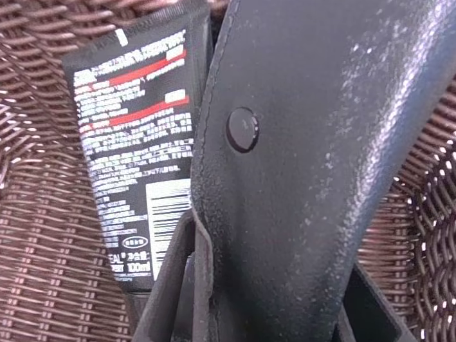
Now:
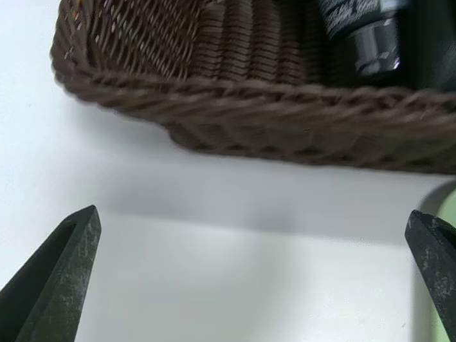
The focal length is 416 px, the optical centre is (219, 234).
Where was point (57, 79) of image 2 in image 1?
out of view
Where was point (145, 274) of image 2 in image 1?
out of view
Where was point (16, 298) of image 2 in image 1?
on the gripper
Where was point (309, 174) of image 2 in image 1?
out of view
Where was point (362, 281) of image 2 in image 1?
out of view
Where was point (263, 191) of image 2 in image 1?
out of view
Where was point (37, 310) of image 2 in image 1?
on the gripper
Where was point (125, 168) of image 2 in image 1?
out of view
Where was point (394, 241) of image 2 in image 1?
out of view
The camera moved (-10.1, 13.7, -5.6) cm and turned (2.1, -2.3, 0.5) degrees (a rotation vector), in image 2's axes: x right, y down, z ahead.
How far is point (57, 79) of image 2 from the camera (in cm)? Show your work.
In image 1: out of view, so can't triangulate
Depth by eye ≈ 18.6 cm
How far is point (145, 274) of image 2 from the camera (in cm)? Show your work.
In image 1: out of view, so can't triangulate
Depth by eye ≈ 25.1 cm
